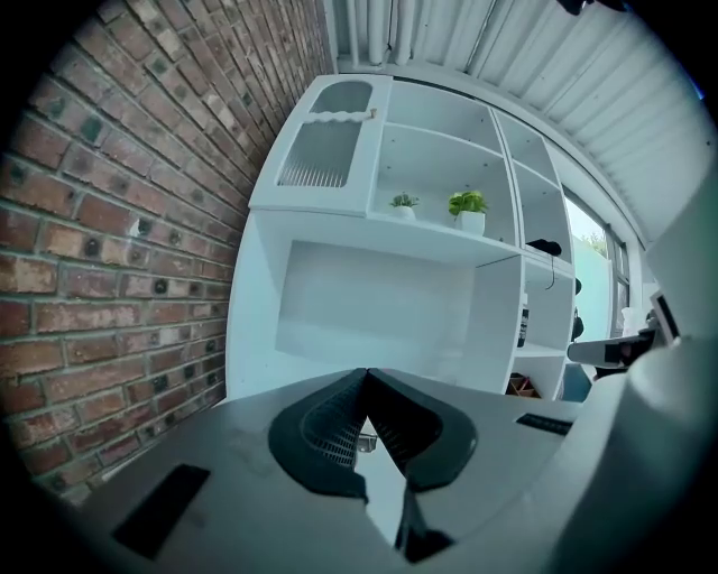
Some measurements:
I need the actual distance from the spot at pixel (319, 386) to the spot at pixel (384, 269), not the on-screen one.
60.9 cm
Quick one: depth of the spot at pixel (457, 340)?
64.3 cm
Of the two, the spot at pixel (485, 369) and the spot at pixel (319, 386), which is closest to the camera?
the spot at pixel (319, 386)
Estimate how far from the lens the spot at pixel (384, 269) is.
66.9 cm
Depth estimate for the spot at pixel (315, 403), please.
6.5 cm
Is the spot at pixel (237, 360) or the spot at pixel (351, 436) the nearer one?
the spot at pixel (351, 436)
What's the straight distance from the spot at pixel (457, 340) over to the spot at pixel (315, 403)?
73.5 cm
